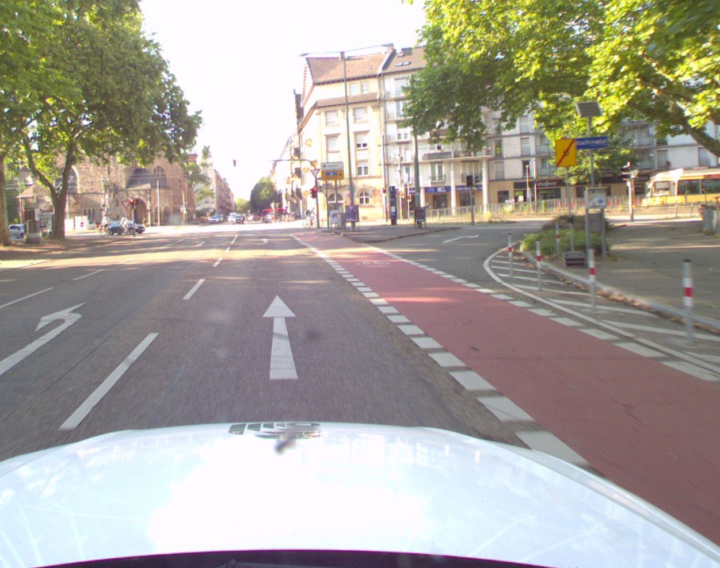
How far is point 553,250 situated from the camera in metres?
15.5

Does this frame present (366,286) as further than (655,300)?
Yes

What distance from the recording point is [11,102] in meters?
25.3

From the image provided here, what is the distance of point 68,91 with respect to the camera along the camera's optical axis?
2057 centimetres

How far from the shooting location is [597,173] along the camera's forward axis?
66222 millimetres

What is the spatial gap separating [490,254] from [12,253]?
23530 millimetres

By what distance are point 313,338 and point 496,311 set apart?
301 cm

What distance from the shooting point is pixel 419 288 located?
10.9 m

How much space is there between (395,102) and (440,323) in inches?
2660

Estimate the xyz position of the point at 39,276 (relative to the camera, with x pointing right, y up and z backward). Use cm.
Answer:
(-925, 15, -1493)

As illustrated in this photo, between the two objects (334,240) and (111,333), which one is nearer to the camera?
(111,333)

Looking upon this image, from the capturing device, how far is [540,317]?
8.11 m

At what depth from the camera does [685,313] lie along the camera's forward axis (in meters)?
8.20

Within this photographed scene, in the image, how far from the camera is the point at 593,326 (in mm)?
7572

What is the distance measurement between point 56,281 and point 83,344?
26.7 ft

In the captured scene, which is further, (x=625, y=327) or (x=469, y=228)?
(x=469, y=228)

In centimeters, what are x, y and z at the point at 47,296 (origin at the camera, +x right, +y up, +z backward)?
(-608, -28, -1014)

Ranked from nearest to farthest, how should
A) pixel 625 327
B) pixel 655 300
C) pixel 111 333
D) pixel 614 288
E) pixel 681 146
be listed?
1. pixel 111 333
2. pixel 625 327
3. pixel 655 300
4. pixel 614 288
5. pixel 681 146

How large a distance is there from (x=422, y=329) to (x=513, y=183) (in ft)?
228

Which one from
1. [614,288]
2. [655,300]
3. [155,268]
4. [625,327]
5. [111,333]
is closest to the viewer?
[111,333]

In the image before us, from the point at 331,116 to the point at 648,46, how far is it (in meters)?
68.5

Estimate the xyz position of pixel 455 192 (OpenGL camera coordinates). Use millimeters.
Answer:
(11389, 11321, -71167)

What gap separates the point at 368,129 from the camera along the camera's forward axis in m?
71.9
